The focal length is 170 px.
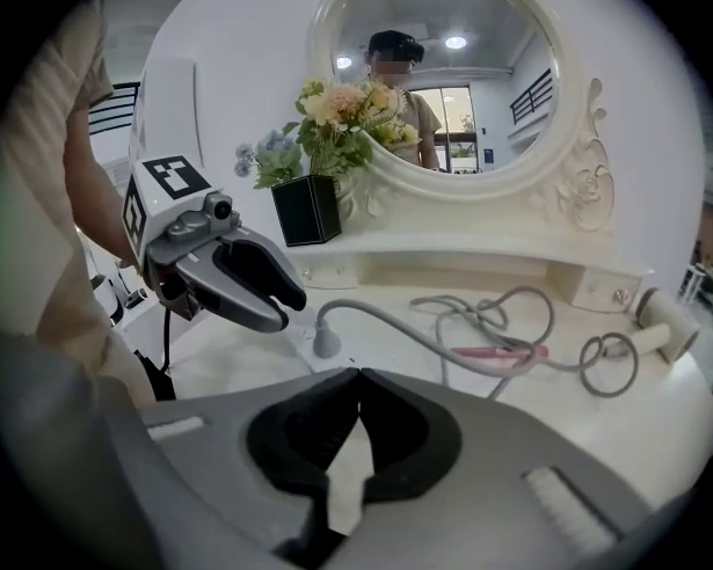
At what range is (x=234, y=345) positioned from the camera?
25.0cm

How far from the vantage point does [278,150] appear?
0.305m

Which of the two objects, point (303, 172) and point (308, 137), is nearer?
point (308, 137)

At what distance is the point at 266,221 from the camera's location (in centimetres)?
45.2

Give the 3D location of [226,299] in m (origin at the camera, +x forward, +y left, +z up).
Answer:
(0.115, 0.098, -0.011)

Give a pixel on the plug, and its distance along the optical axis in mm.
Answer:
(326, 341), 177 mm

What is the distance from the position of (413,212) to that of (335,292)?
223 millimetres

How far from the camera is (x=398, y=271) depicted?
347 mm

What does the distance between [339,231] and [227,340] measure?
0.999ft

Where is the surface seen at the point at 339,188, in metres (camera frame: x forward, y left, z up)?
(0.338, 0.037, 0.204)

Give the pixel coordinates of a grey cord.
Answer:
[499, 322]

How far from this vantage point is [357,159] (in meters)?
0.246

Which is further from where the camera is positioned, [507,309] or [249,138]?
[249,138]

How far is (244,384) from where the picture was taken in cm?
18.6

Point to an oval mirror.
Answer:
[452,92]

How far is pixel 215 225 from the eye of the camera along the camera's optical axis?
139 mm

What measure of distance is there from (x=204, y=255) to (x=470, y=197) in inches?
15.35

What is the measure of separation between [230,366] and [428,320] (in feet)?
0.973

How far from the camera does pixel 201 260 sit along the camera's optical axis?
0.119 m

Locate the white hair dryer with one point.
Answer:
(661, 318)

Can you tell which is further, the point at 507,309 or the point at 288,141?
the point at 288,141
